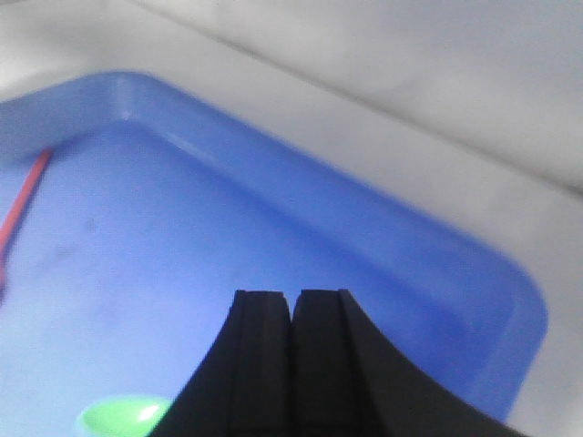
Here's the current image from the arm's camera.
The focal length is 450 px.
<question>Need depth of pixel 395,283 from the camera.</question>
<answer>About 23.9 centimetres.</answer>
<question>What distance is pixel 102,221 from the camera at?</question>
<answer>25.5 centimetres from the camera.</answer>
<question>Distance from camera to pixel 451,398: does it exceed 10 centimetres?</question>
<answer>No.</answer>
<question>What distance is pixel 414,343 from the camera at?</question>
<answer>Approximately 21.2 centimetres.</answer>
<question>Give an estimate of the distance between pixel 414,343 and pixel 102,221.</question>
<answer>Just about 17.7 centimetres.</answer>
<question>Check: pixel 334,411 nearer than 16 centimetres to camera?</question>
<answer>Yes.</answer>
